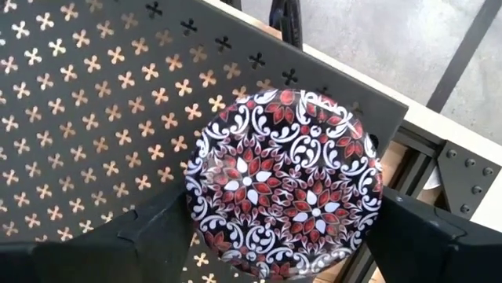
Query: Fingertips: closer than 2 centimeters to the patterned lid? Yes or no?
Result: no
